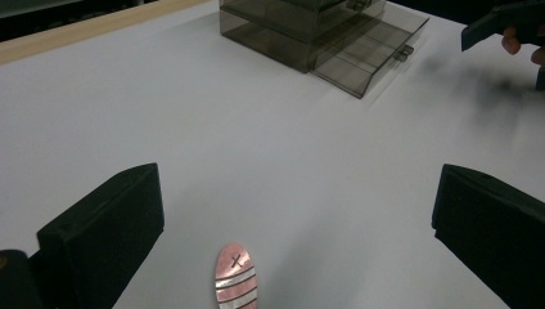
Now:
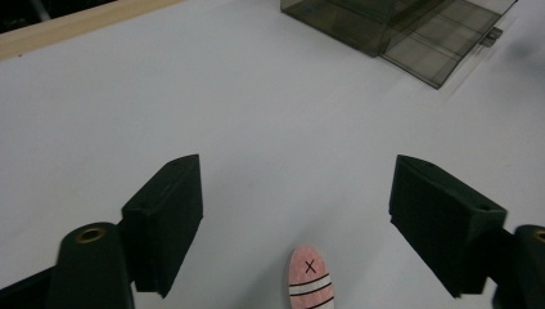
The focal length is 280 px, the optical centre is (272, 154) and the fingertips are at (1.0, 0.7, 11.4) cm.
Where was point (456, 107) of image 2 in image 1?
[376, 114]
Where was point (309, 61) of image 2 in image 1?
[246, 79]
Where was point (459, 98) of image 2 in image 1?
[379, 106]
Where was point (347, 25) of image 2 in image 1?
[280, 45]
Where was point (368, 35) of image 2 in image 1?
[297, 54]
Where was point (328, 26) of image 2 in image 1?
[264, 47]
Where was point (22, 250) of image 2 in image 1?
out of view
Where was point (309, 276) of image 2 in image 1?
[235, 270]
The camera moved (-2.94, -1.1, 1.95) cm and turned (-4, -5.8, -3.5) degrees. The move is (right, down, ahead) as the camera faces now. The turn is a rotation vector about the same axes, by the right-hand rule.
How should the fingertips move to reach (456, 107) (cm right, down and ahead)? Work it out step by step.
Match in image 1: (376, 114)
Lens distortion: small
With the camera's turn undone = (376, 114) rotated by (4, 5.8, 3.5) degrees = (414, 99)
Disparity in x = 414 - 456 = -42 px
Pixels from centre = 414 - 272 = 142 px
Depth = (focal length * move right - pixels from centre * move ahead) / disparity = (280 * (-2.94) - 142 * 1.95) / (-42) = (-823.2 - 276.9) / (-42) = -1100.1 / (-42) = 26.2 cm
Right of the camera: about 17.4 cm
Down from the camera: about -4.5 cm
Offset = (right, down, depth) - fingertips = (17.4, -4.5, 26.2) - (1.0, 0.7, 11.4) = (16.4, -5.2, 14.8) cm
Between the fingers? no
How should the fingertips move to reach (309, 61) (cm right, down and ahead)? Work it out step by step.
Match in image 1: (246, 79)
Lens distortion: small
With the camera's turn undone = (246, 79) rotated by (4, 5.8, 3.5) degrees = (279, 57)
Disparity in x = 279 - 309 = -30 px
Pixels from centre = 279 - 272 = 7 px
Depth = (focal length * move right - pixels from centre * move ahead) / disparity = (280 * (-2.94) - 7 * 1.95) / (-30) = (-823.2 - 13.65) / (-30) = -836.85 / (-30) = 27.9 cm
Right of the camera: about 3.6 cm
Down from the camera: about -9.4 cm
Offset = (right, down, depth) - fingertips = (3.6, -9.4, 27.9) - (1.0, 0.7, 11.4) = (2.6, -10.1, 16.5) cm
Between the fingers? no
